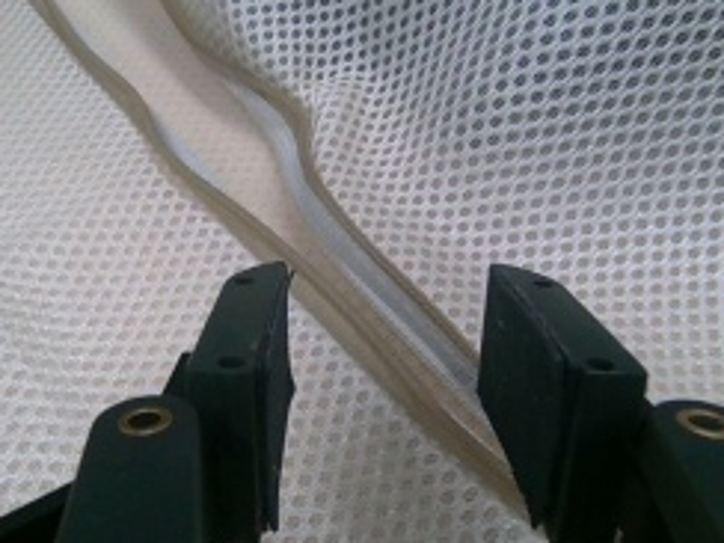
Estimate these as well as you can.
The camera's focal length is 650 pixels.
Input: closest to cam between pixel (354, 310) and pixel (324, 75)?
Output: pixel (354, 310)
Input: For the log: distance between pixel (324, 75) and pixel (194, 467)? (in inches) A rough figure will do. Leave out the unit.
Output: 5
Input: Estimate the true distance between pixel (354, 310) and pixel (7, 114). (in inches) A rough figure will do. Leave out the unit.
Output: 5
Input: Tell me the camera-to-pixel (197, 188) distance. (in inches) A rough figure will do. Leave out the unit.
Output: 7
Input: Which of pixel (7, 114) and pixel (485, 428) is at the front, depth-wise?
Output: pixel (485, 428)
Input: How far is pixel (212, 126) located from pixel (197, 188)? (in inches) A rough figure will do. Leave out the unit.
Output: 1
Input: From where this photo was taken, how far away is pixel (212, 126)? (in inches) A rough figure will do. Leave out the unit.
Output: 7
